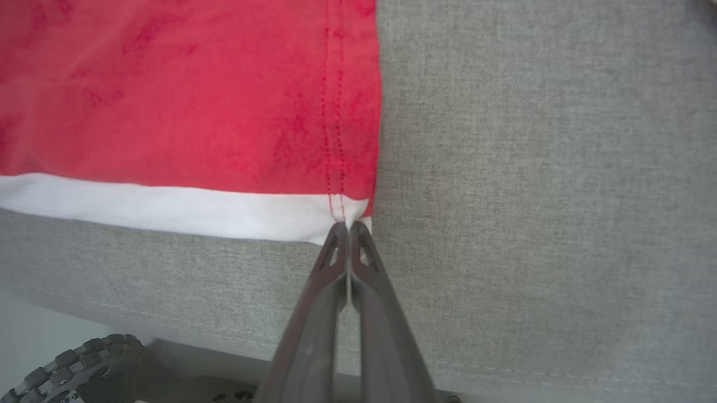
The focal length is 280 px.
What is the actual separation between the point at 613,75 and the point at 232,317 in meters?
0.173

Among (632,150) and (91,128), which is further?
(91,128)

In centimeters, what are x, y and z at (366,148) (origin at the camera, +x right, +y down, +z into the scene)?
(0.3, -1.9, 9.8)

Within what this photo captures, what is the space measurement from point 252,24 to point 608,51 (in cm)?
12.5

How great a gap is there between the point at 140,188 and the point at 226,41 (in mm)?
68

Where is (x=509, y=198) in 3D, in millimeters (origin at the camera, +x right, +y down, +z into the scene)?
(52, -1, 94)

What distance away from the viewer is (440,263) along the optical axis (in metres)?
0.103

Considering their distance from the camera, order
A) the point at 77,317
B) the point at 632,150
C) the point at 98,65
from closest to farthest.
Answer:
1. the point at 632,150
2. the point at 98,65
3. the point at 77,317

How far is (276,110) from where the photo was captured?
9.9cm

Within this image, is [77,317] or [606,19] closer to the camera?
[606,19]

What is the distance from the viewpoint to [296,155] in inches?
3.91

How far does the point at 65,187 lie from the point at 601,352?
0.226 meters

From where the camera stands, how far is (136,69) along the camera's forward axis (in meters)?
0.108

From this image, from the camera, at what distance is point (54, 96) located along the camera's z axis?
0.109 m

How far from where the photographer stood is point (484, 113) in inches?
3.66

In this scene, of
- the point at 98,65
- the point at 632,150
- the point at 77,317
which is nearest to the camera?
the point at 632,150

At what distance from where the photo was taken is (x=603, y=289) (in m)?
0.095

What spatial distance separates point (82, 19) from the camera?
11.3 centimetres

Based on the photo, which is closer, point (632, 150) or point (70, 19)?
point (632, 150)

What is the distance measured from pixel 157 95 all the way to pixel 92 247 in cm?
8.2

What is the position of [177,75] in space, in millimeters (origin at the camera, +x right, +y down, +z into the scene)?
(-71, -50, 107)

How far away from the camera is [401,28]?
9.7 cm

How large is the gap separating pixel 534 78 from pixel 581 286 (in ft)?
0.246
